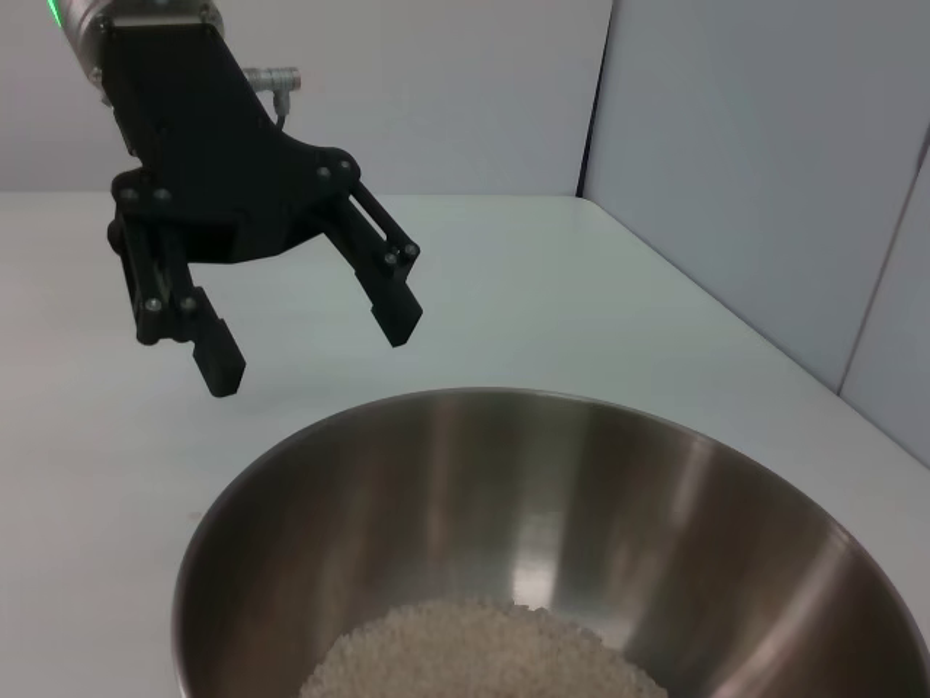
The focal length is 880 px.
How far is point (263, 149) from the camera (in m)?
0.331
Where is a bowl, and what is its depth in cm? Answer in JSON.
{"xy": [605, 515], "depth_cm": 36.4}
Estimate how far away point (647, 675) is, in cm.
33.6
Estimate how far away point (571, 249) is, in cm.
74.7
